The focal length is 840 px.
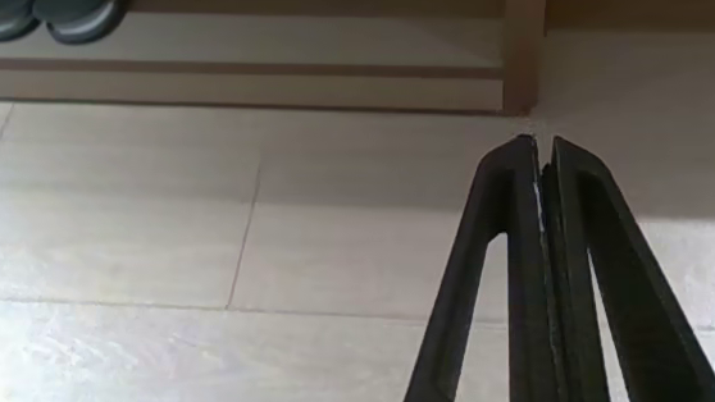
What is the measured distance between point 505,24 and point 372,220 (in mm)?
240

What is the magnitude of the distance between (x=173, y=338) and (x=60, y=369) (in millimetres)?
106

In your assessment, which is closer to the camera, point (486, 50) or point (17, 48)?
point (486, 50)

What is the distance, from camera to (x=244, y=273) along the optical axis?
85.4cm

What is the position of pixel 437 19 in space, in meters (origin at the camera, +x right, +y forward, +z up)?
(0.090, 0.909, 0.198)

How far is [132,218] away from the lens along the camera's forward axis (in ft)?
2.989

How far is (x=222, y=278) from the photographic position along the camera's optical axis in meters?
0.854

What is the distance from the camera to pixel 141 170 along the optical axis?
0.944m

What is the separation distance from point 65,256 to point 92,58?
21.8cm

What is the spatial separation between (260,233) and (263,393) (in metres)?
0.174

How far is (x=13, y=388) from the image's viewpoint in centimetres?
82.1

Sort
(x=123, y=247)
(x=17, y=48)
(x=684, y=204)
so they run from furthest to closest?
1. (x=17, y=48)
2. (x=123, y=247)
3. (x=684, y=204)

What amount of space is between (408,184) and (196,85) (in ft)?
0.858

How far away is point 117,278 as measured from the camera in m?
0.871

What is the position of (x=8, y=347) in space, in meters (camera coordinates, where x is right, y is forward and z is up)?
(-0.329, 0.846, -0.140)

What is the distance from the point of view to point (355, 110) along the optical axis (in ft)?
3.109

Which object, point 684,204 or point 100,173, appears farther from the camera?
point 100,173

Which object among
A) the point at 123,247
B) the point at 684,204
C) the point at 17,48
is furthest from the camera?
the point at 17,48

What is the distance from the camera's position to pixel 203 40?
3.079ft

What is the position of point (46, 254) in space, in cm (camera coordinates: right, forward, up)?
(-31.3, 89.9, -5.4)

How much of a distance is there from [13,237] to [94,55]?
21.0 centimetres

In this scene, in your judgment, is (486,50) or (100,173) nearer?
(486,50)

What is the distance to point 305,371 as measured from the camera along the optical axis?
0.786 metres
